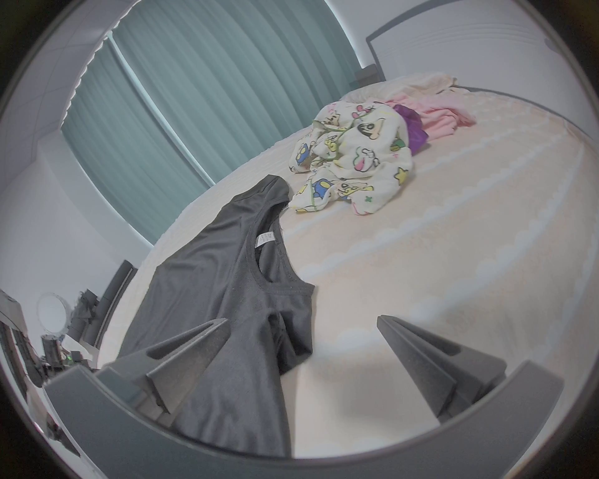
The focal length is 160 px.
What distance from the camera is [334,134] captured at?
0.785 ft

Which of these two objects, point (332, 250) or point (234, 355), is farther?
point (332, 250)

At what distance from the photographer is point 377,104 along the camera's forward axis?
20.8 centimetres

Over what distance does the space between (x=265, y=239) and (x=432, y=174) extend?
24.3cm

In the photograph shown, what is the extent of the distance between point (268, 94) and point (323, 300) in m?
1.61

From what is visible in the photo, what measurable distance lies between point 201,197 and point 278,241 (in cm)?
121.6

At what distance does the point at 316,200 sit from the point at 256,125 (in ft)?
4.80

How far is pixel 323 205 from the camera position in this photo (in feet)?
0.71

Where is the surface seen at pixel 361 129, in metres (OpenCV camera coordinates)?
(0.089, -0.157, 0.193)

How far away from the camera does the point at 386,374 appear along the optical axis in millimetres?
76

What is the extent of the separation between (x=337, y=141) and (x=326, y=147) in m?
0.02

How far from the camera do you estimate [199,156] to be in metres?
1.34

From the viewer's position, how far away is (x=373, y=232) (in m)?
0.16

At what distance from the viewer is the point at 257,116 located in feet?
3.88

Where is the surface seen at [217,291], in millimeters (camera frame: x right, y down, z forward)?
(-110, 69, 199)

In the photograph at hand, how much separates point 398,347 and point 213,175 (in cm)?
185.5

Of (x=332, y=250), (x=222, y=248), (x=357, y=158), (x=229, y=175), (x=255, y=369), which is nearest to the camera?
(x=255, y=369)

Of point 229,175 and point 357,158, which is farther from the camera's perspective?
point 229,175

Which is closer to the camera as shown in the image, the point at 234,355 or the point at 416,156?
the point at 234,355

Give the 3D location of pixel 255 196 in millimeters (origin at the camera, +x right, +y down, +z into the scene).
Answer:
(-97, -99, 352)

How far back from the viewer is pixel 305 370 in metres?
0.10

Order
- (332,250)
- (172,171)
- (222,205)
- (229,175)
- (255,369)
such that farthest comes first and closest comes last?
(172,171), (229,175), (222,205), (332,250), (255,369)

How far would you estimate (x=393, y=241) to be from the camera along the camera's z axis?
0.14 meters
